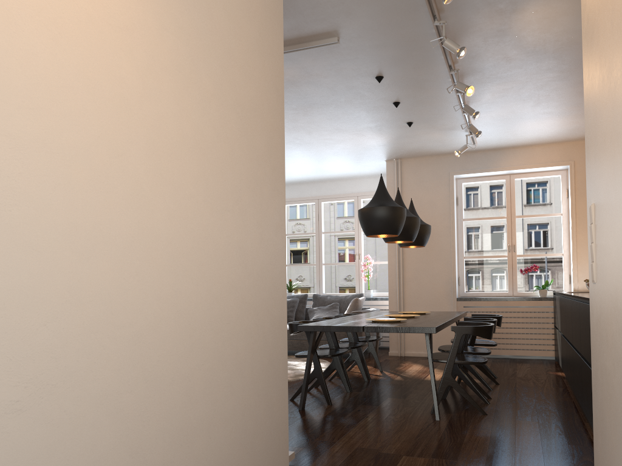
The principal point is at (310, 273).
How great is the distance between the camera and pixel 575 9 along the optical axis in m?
3.54

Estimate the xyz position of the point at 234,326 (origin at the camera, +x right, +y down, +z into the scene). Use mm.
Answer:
(-309, 214, 2175)

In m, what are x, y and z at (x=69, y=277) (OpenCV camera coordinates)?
(-0.62, 0.01, 1.38)

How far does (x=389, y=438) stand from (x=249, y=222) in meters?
1.88

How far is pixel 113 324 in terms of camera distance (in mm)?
1528

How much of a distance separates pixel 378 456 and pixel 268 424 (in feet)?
3.10

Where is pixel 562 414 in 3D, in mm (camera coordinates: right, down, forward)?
(1892, 1059, 4037)

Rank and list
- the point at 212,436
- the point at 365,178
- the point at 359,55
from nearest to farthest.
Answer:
the point at 212,436, the point at 359,55, the point at 365,178

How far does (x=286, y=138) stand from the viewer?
256 inches

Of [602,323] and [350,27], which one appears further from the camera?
[350,27]

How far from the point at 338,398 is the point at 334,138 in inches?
130

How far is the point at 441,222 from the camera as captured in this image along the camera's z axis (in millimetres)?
7398

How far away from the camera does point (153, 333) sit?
1.69 m

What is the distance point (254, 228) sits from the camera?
2.36m

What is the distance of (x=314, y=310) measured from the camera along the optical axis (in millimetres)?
8160

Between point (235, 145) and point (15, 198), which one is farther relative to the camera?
point (235, 145)

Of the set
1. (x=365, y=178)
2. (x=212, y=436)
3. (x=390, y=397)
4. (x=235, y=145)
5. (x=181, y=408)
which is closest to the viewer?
(x=181, y=408)

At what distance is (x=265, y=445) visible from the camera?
2.41 meters

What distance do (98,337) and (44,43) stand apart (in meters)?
0.76

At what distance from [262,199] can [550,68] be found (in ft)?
11.0

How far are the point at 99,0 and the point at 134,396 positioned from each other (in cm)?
114

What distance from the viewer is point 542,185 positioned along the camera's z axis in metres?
54.1
